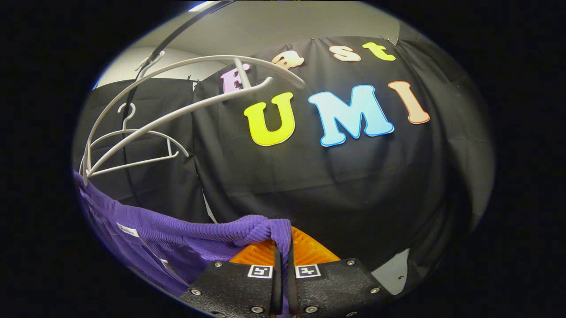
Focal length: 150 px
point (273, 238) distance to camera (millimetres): 98
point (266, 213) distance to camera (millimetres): 695
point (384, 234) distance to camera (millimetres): 512
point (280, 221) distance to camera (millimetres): 116
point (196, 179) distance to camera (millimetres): 836
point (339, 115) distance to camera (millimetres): 588
